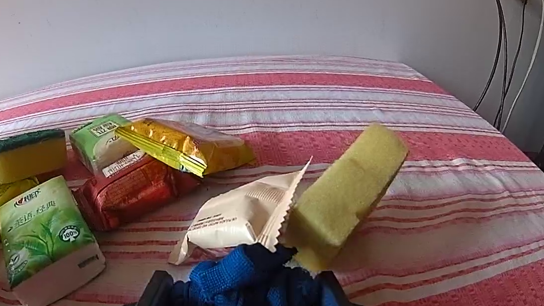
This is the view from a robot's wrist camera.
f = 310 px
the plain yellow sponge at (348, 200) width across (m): 0.025
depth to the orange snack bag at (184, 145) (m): 0.153
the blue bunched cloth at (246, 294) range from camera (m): 0.096
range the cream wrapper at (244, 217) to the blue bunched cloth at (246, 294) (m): 0.030
